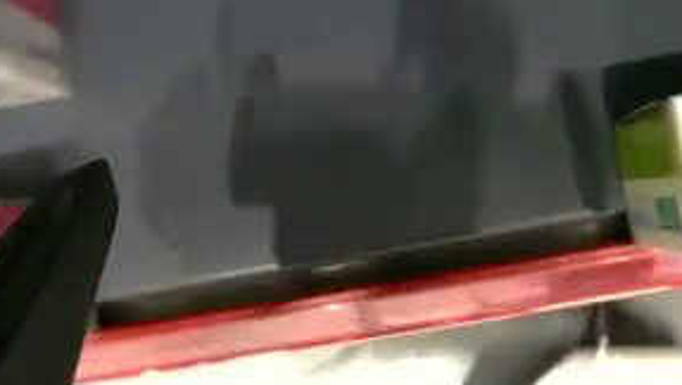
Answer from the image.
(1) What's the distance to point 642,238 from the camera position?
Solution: Approximately 225 mm.
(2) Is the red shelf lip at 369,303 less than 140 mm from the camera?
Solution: No
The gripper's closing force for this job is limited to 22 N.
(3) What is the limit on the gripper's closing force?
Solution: 22 N
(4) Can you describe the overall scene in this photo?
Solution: A blurry, tilted view shows a smooth grey surface with dark shadows or reflections on it, bordered by a dark strip and a red strip. A black pointed part, likely a gripper finger, is at the left edge. Parts of colourful items, one with green and white on it, show at the right side.
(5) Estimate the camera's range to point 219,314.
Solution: 246 mm.
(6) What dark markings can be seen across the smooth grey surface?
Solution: Blurry shadows or reflections
